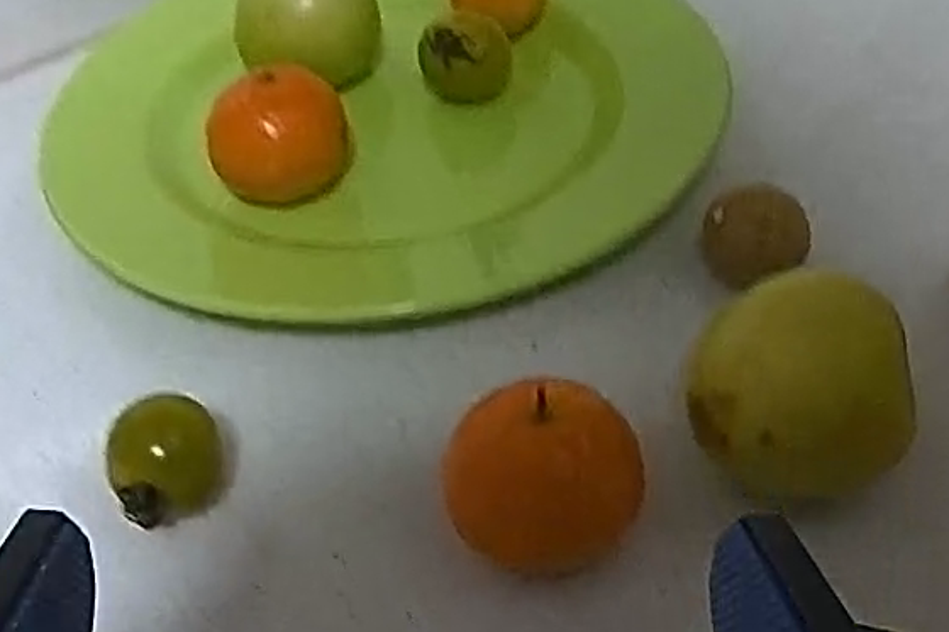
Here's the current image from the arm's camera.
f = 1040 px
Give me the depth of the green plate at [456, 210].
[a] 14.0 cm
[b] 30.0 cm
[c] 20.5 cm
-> [b]
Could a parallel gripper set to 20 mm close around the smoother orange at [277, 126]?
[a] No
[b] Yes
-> [a]
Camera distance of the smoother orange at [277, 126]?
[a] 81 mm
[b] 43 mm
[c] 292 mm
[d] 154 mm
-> [c]
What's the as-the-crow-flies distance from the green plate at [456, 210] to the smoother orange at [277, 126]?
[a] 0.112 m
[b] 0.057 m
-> [b]
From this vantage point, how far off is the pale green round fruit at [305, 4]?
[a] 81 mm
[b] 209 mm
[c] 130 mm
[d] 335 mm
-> [d]
